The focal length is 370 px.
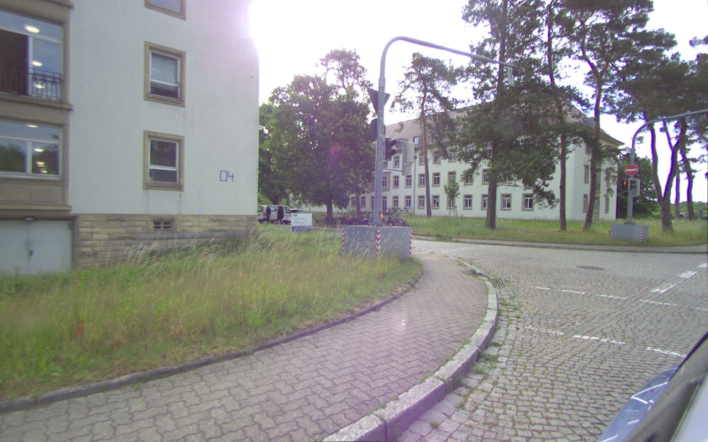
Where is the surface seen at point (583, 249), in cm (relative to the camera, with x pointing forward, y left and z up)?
(1654, -1060, -141)

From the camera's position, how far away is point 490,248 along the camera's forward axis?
16.0 metres

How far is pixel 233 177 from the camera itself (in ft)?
55.8

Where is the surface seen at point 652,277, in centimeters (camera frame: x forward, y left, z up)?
(911, -754, -146)

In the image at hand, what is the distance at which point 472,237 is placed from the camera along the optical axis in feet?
69.2

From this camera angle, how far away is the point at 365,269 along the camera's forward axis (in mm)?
7098

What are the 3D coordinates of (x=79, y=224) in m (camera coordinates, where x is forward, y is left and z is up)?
(13.41, 9.87, -0.26)

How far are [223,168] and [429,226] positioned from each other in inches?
657

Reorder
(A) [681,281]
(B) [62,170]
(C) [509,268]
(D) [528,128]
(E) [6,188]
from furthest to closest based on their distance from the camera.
(D) [528,128] > (B) [62,170] > (E) [6,188] > (C) [509,268] > (A) [681,281]

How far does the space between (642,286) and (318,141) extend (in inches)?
987

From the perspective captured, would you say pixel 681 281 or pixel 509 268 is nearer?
pixel 681 281

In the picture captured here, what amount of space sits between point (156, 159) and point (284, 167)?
504 inches

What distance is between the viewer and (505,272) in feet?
33.3

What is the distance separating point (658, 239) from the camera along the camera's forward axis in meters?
20.7

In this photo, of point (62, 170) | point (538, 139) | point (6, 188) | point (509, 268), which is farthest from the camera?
point (538, 139)

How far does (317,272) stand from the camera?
7280mm

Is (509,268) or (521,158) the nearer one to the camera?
(509,268)

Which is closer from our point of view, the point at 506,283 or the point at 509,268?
the point at 506,283

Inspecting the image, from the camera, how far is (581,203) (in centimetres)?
4416

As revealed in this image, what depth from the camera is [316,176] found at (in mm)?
29096

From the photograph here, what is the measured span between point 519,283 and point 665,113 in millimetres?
18605

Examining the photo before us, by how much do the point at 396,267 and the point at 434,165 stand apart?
174 ft

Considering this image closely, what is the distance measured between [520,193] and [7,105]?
49302 mm
